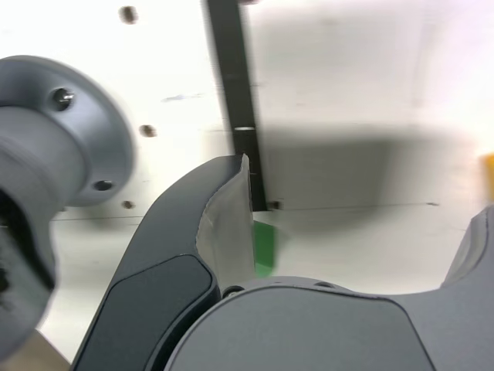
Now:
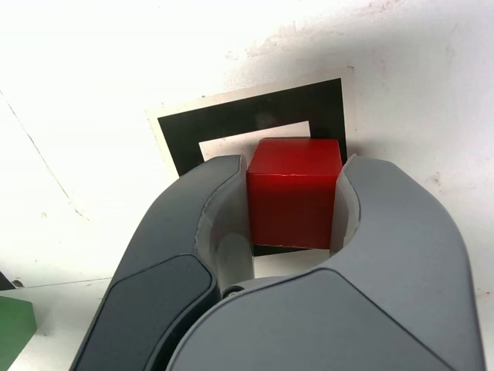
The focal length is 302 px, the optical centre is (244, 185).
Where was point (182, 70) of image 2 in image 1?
out of view
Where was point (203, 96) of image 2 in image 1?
out of view
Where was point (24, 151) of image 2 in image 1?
[406, 46]
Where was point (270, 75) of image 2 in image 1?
out of view
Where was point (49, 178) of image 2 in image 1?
[409, 83]
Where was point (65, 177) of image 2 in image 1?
[432, 83]
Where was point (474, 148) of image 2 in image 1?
out of view
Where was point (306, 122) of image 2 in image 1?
out of view
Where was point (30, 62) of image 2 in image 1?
out of view
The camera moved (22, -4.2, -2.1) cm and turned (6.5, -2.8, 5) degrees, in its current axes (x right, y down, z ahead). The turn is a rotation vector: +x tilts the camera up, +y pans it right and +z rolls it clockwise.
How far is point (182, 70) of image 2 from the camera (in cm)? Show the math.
Match in image 1: out of view, so can't triangulate
Depth by eye ~ 15.2 cm
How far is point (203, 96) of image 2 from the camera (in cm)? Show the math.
Match in image 1: out of view, so can't triangulate
Depth by eye ~ 15.7 cm
